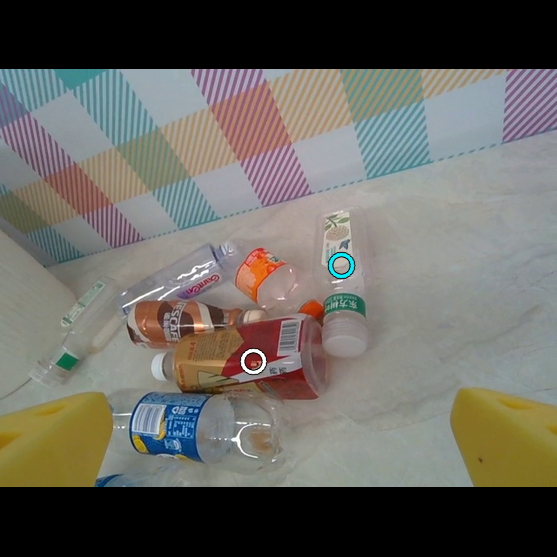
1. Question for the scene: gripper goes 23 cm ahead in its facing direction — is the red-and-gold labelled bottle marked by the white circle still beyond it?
No
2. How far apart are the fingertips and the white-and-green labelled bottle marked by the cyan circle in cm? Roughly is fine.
From the fingertips, the distance to the white-and-green labelled bottle marked by the cyan circle comes to 25 cm.
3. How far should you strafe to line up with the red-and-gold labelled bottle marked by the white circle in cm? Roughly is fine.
Taken left-right from the claw, the red-and-gold labelled bottle marked by the white circle is located 2 cm to the left.
